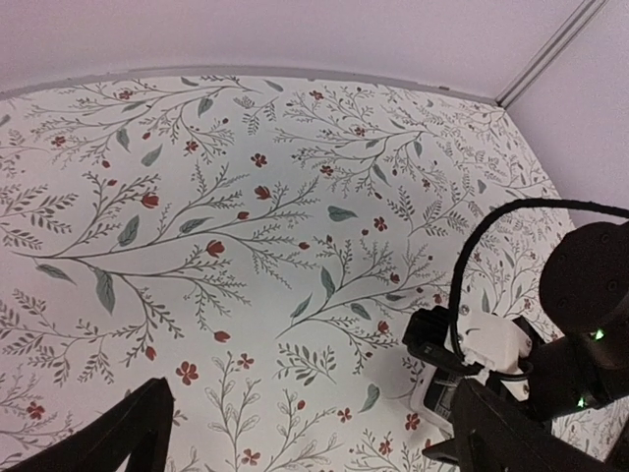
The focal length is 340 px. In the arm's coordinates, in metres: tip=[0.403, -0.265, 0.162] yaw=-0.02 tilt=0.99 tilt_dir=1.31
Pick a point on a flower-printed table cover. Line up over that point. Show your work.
Flower-printed table cover: pixel (237, 238)
Spot straight below the gripper: (238, 401)
Error right in the image ≈ -0.012 m
Error up in the image ≈ 0.135 m
Image right, in the arm's axes = (cos(yaw), sin(yaw)) = (cos(-0.02), sin(-0.02)) = (1.000, -0.020)
Image up, in the arm's axes = (-sin(yaw), cos(yaw)) = (0.020, 1.000)
Move = error right · image right + error up · image up = -0.012 · (1.000, -0.020) + 0.135 · (0.020, 1.000) = (-0.009, 0.135) m
Target = tip + move = (0.403, -0.265) + (-0.009, 0.135) = (0.394, -0.130) m
Length of the move = √((-0.009)² + 0.135²) = 0.135 m
Lined up before the move (within 0.02 m)? 0.135 ≥ 0.02, so no
